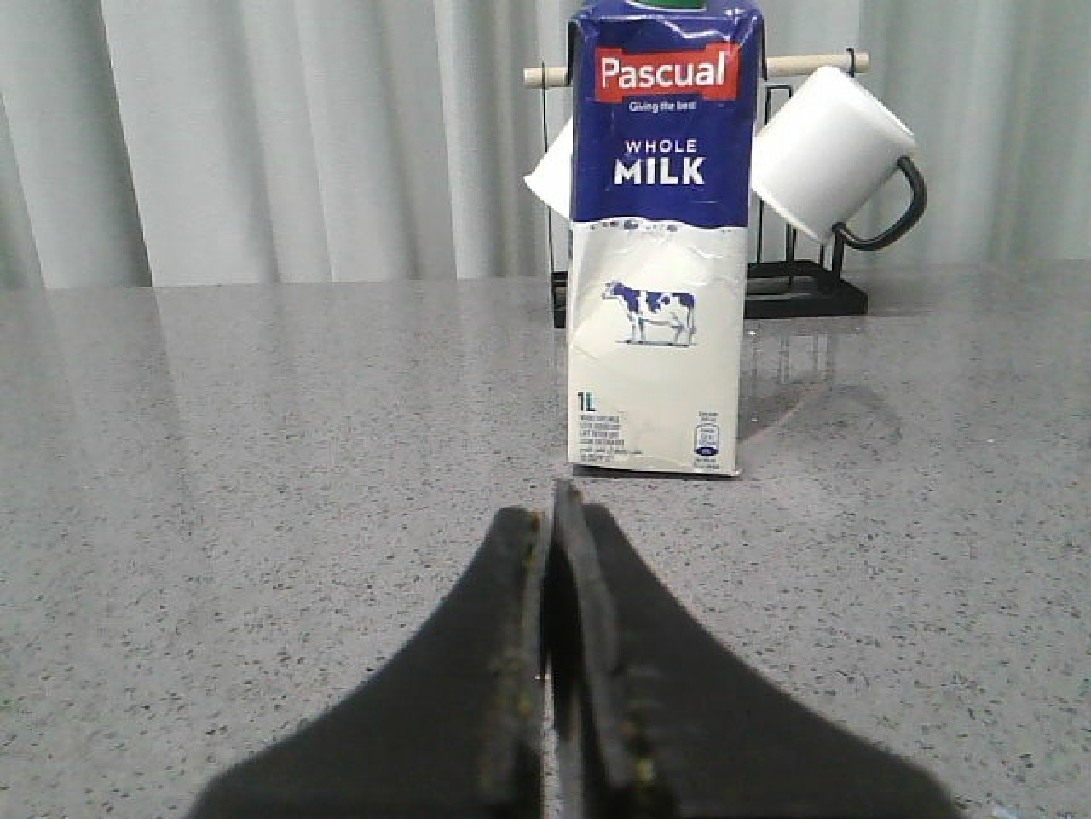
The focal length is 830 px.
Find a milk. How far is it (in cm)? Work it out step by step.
Location: (660, 241)
Endpoints: (571, 232), (745, 239)
Apparent size = √((745 - 571)² + (239 - 232)²) = 174 px
Physical size ≈ 6.9 cm
Distance from the camera = focal length · physical size / apparent size = 830 · 6.9 / 174 = 32.9 cm
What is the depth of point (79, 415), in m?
0.48
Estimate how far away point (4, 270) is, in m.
0.81
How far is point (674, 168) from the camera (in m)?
0.33
